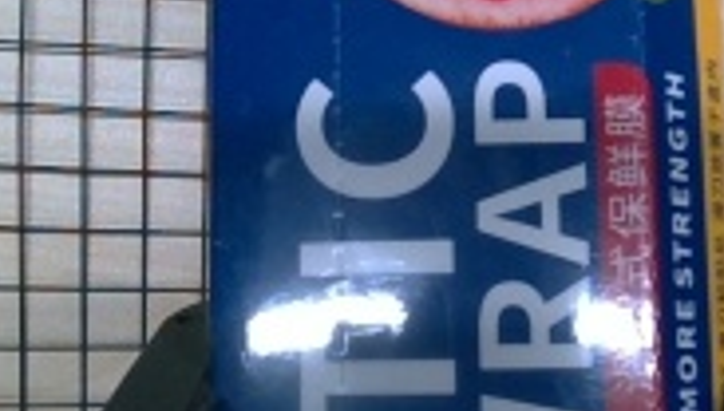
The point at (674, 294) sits 8 centimeters from the camera.
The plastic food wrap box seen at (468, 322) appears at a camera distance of 8 centimeters.
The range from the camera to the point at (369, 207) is 8 centimeters.
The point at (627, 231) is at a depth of 8 centimeters.
